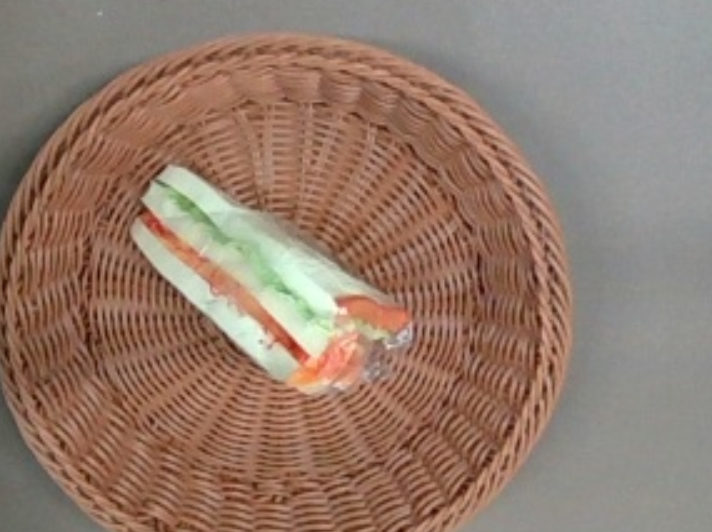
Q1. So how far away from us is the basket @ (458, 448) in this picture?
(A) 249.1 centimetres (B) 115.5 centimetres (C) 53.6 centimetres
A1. C

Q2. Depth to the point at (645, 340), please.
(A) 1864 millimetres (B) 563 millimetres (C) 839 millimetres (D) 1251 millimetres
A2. B

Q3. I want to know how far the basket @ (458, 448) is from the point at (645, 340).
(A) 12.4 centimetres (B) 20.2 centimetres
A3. A

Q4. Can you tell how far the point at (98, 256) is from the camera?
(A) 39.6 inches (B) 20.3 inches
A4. B

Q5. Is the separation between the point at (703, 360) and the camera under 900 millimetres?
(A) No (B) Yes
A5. B

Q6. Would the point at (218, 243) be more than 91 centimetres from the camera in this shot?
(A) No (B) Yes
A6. A

